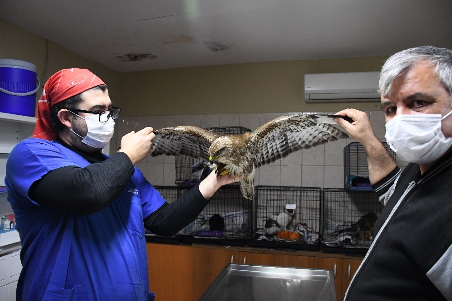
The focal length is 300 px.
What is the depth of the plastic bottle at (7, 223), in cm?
243.0
